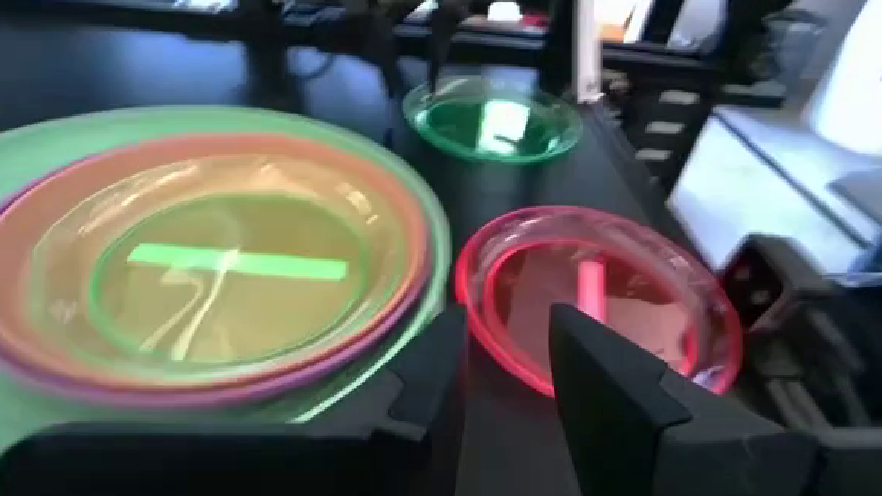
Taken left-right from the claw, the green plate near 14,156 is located 24cm to the left.
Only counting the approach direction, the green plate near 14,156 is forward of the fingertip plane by 15cm.
